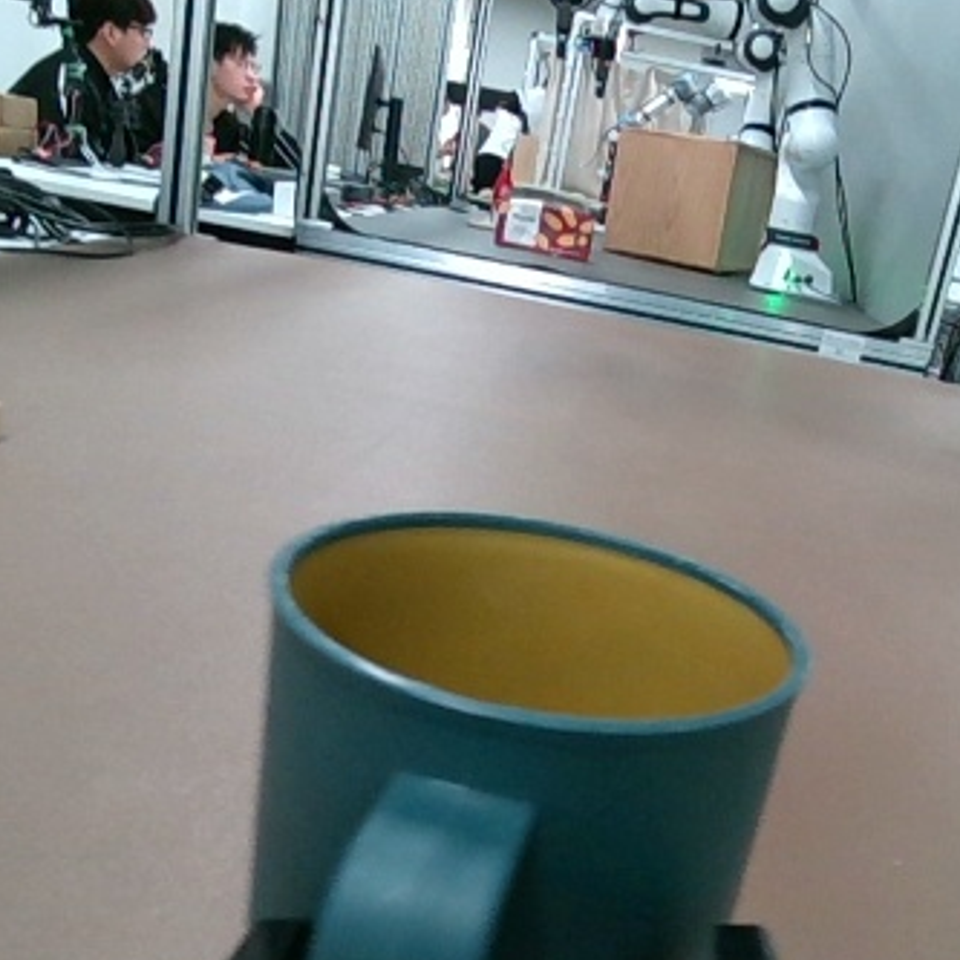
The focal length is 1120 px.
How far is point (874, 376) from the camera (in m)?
1.415
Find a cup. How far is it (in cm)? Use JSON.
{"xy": [523, 725], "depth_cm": 12.5}
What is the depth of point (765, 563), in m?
0.538
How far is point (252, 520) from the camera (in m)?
0.463
